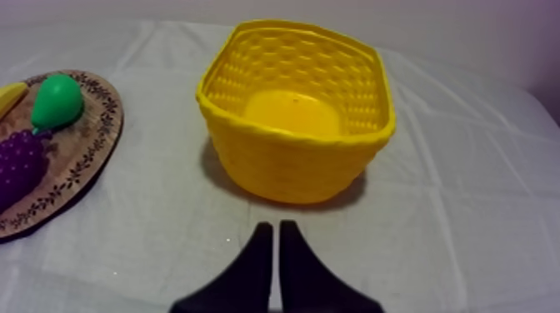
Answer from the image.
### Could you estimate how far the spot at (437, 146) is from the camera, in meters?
0.437

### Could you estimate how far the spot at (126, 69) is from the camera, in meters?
0.452

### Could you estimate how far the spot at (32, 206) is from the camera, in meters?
0.257

